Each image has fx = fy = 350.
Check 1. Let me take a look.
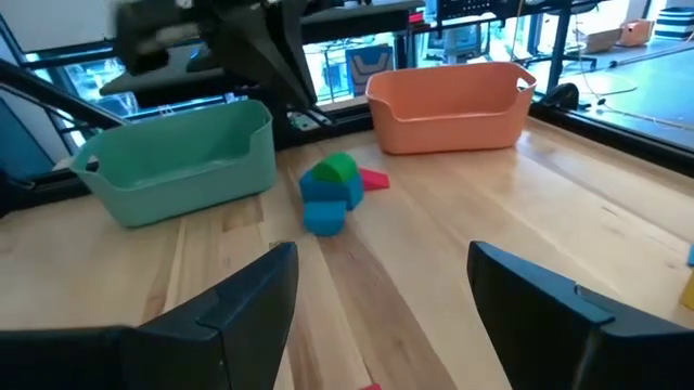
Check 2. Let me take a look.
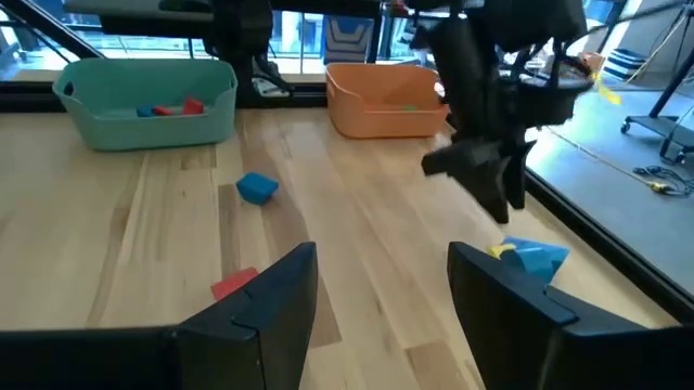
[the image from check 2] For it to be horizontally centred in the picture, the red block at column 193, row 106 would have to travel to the right.
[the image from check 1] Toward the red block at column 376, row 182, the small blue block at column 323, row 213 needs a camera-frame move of 5 cm to the right, 3 cm up and 6 cm forward.
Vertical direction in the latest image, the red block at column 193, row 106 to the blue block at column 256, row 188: down.
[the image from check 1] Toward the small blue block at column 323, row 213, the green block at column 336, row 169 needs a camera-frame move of 1 cm to the left, 4 cm down and 1 cm back.
